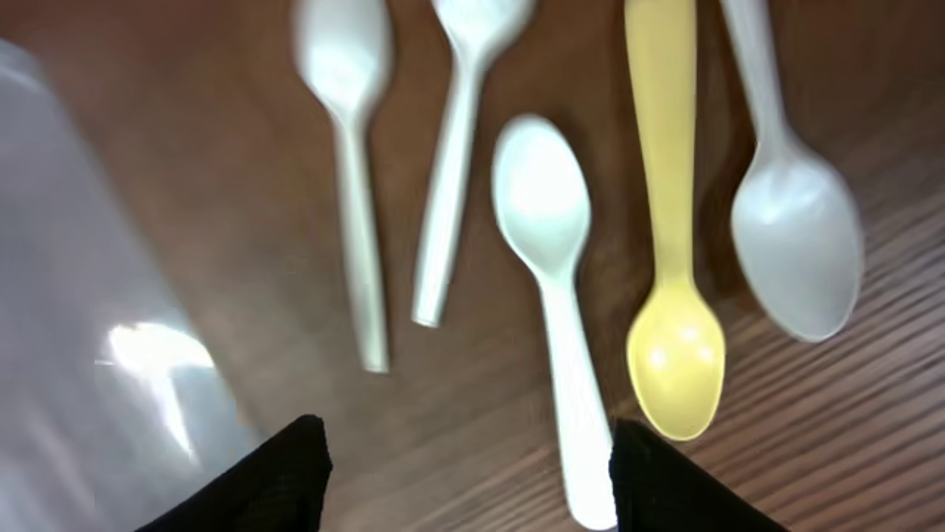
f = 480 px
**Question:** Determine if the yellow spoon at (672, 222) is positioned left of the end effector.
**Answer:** no

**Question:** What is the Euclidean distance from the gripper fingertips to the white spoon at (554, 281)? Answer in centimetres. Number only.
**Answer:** 9.4

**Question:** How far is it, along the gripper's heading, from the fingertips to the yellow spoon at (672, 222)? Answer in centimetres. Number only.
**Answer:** 8.3

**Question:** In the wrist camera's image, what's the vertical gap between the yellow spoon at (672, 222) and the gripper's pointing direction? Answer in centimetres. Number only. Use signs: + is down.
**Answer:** -1.7

